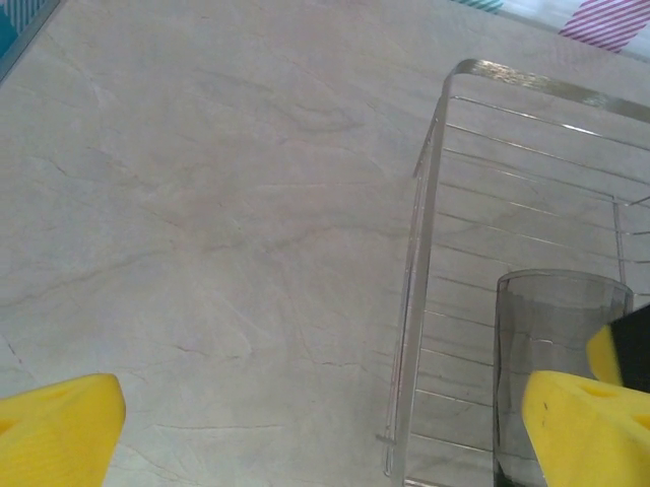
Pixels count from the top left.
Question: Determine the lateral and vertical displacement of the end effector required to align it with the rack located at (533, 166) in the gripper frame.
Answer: Move the gripper 22.6 centimetres right and 3.7 centimetres down.

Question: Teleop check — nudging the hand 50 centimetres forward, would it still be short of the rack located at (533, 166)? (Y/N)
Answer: N

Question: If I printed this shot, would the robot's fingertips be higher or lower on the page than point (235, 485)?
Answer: The robot's fingertips are higher in the shot.

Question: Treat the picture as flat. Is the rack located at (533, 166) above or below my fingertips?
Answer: In the picture, the rack located at (533, 166) is above the fingertips.

